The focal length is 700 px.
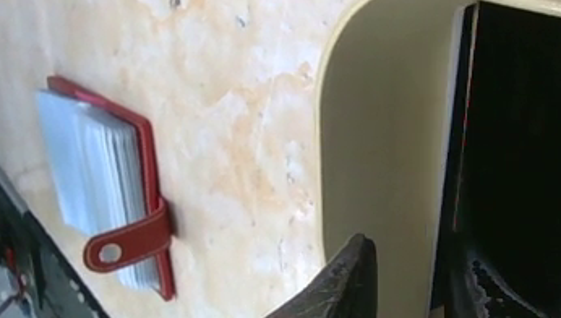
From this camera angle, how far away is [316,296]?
10.7 cm

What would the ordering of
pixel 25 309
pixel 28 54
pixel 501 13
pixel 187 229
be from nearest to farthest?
pixel 501 13 → pixel 187 229 → pixel 28 54 → pixel 25 309

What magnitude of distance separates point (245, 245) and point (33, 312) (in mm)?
512

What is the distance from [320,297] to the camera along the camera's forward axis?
0.350 feet

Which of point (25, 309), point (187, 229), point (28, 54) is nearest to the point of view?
point (187, 229)

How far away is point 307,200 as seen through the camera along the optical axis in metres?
0.262

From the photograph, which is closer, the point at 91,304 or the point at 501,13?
the point at 501,13

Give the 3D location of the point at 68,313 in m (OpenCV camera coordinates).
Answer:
(-0.174, 0.131, 0.643)

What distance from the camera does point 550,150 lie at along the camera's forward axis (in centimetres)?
13.2

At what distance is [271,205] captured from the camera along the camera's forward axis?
288mm

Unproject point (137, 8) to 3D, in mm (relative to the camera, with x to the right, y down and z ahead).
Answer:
(-66, -72, 355)

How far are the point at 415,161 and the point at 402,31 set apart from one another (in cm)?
3.6

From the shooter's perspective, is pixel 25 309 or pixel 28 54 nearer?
pixel 28 54

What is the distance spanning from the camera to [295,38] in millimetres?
243

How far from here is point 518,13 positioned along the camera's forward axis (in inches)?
5.17

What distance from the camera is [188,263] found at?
1.252 ft

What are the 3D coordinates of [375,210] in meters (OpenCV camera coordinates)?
(0.023, 0.012, 0.170)

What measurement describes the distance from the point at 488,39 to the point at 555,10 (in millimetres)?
41

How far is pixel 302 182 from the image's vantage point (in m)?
0.262

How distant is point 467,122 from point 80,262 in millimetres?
481

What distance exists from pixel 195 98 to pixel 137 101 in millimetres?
71

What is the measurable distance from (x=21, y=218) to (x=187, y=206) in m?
0.389
